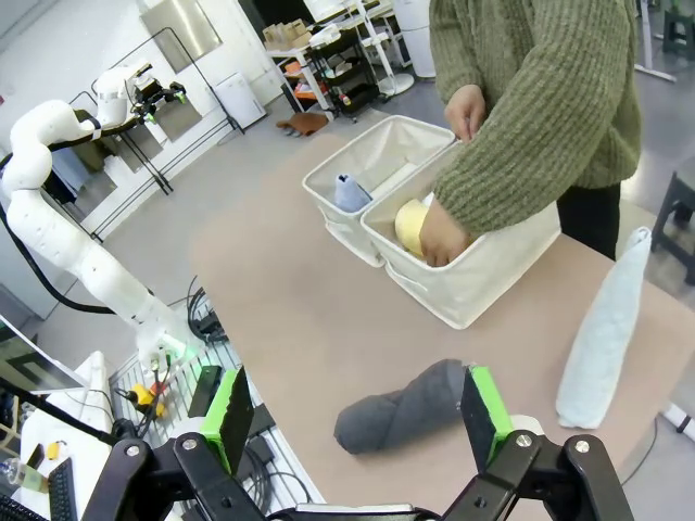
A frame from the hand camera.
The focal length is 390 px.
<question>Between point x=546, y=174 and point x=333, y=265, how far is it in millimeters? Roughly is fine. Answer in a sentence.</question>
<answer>I'd say 500mm.</answer>
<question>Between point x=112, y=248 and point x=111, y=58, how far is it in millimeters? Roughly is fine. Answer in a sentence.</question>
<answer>I'd say 2021mm.</answer>
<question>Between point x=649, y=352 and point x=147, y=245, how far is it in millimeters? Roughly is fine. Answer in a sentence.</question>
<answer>I'd say 3687mm.</answer>
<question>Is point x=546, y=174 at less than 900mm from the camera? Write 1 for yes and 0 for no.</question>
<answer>1</answer>
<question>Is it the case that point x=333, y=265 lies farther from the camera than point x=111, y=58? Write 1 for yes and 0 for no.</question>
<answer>0</answer>
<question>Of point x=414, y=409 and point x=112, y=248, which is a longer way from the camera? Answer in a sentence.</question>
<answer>Point x=112, y=248 is further away.</answer>
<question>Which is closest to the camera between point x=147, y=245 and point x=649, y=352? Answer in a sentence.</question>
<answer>I'd say point x=649, y=352.</answer>
